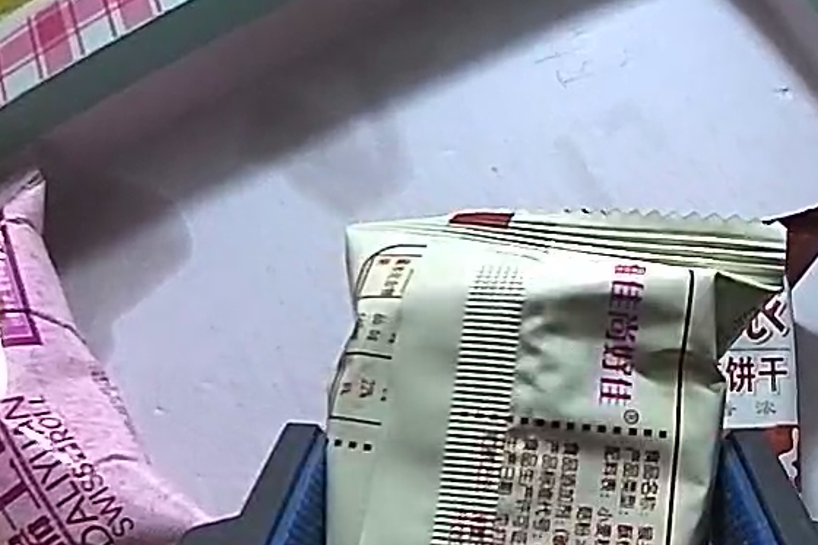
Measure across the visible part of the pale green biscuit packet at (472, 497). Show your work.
True size ~ 4.7 cm
Opposite edges: (329, 483), (704, 520)
Size in pixels = sqrt((704 - 329)**2 + (520 - 483)**2) = 377 px
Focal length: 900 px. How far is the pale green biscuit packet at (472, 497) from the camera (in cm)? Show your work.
Distance = focal length * true size / size in pixels = 900 * 4.7 / 377 = 11.2 cm
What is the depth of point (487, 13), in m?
0.208
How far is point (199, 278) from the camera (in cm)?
18.9
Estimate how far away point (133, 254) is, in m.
0.193
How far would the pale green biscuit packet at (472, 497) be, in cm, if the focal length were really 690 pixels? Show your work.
Distance = focal length * true size / size in pixels = 690 * 4.7 / 377 = 8.6 cm
